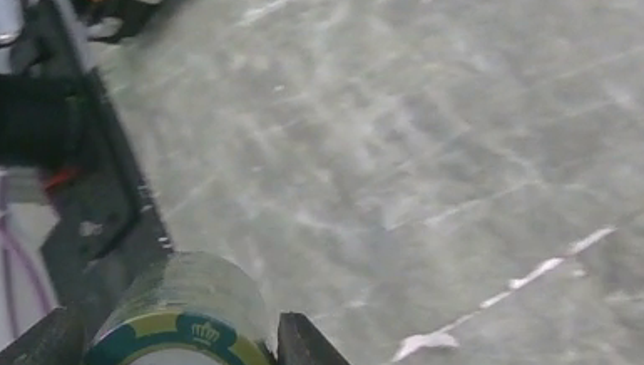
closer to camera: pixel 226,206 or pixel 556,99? Pixel 556,99.
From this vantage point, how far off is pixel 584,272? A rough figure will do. Roughly 288 mm.
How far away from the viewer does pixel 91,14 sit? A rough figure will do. Roughly 428 mm.
